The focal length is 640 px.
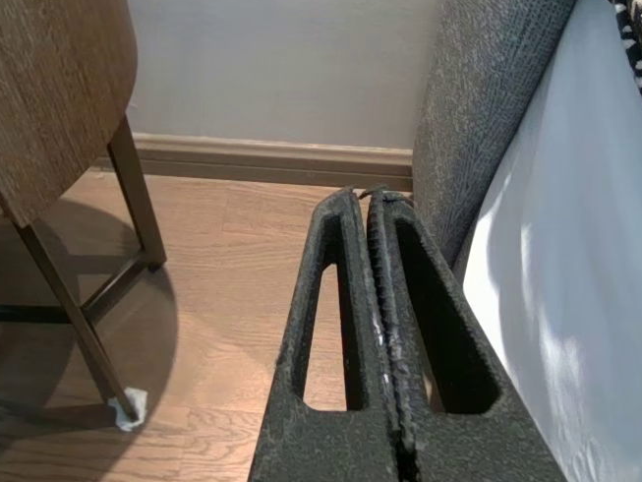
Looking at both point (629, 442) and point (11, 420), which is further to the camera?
point (11, 420)

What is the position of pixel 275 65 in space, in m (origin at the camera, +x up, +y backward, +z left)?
(0.215, -0.765, 0.057)

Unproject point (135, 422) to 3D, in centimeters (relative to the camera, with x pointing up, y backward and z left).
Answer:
(-24.6, -85.5, 25.3)

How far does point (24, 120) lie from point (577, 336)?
30.1 cm

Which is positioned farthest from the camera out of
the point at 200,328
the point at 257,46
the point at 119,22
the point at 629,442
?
the point at 200,328

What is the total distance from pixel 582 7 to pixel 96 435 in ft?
2.568

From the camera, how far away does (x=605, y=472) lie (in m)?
0.267

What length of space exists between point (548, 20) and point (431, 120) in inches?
11.28

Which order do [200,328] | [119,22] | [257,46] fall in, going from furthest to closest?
[200,328] → [257,46] → [119,22]

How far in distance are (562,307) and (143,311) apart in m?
0.777

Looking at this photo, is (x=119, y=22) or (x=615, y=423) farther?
(x=119, y=22)

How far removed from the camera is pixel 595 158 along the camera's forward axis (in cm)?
26.9

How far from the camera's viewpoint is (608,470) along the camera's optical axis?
0.265 meters

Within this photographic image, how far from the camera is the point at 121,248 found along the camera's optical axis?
1049 millimetres

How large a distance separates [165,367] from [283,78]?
44.5 cm

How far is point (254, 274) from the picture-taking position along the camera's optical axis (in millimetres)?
1014

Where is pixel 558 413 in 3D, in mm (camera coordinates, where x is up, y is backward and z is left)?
(-81, -307, -112)

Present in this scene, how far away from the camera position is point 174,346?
935 mm

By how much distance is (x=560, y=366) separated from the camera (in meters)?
0.303

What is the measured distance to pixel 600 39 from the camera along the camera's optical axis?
0.902 feet

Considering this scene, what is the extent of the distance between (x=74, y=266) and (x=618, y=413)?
93.2cm

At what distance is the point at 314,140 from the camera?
2.852ft
